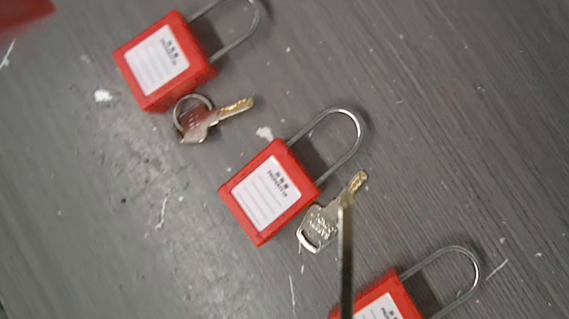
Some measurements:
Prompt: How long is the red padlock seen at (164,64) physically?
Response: 0.087 meters.

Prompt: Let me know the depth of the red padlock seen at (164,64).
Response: 0.249 meters.

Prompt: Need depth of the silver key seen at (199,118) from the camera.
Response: 0.261 meters.

